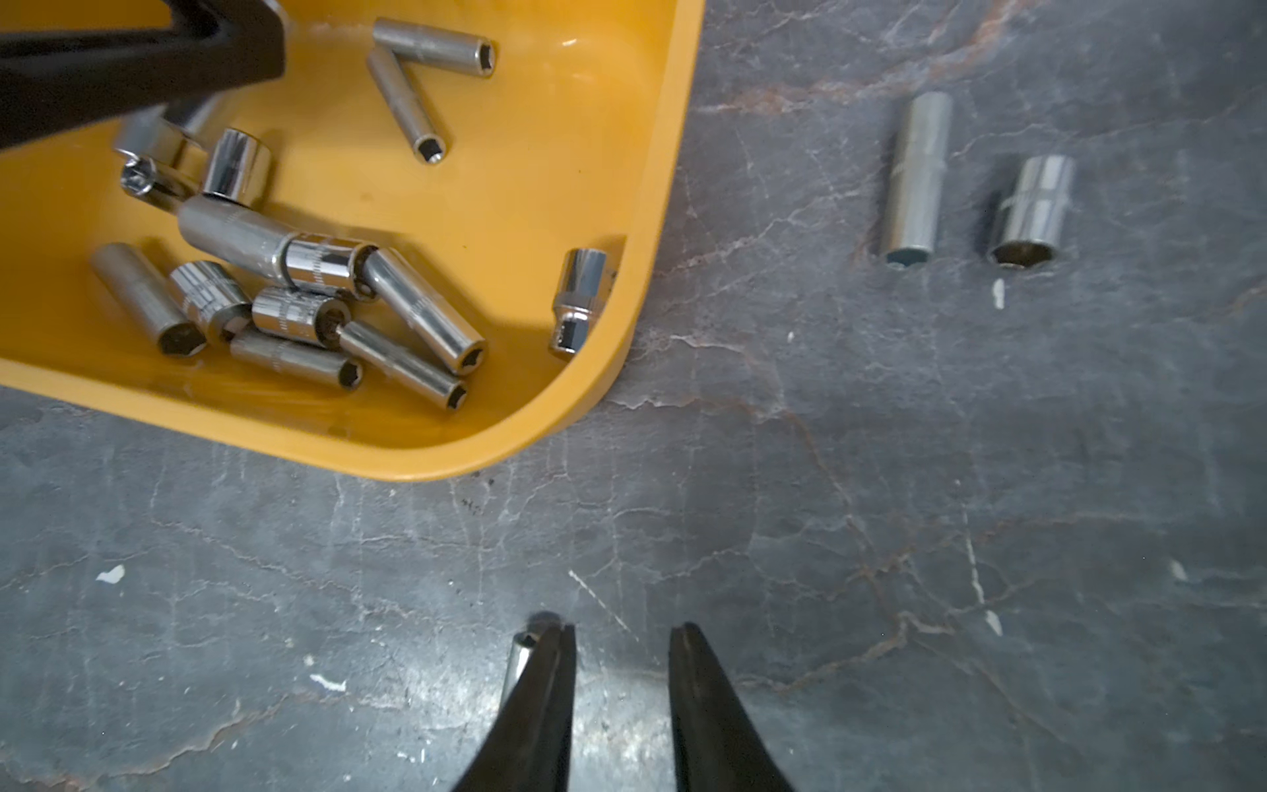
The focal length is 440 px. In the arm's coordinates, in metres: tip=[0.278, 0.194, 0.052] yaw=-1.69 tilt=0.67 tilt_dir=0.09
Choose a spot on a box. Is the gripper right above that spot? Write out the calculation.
Box: pixel (658, 206)
Going straight down, the gripper lands at: (645, 598)
Gap right in the picture: about 0.009 m
Gap up in the picture: about 0.081 m
Picture right, in the arm's axes = (cos(yaw), sin(yaw)) = (cos(-1.69), sin(-1.69)) = (-0.119, -0.993)
Picture up, in the arm's axes = (-sin(yaw), cos(yaw)) = (0.993, -0.119)
Move = gap right * picture right + gap up * picture up = 0.009 * (-0.119, -0.993) + 0.081 * (0.993, -0.119) = (0.079, -0.019) m
Target = tip + move = (0.278, 0.194) + (0.079, -0.019) = (0.357, 0.175) m
Length of the move = sqrt(0.079^2 + (-0.019)^2) = 0.081 m
Lined up (within 0.02 m)? 0.081 >= 0.02, so no
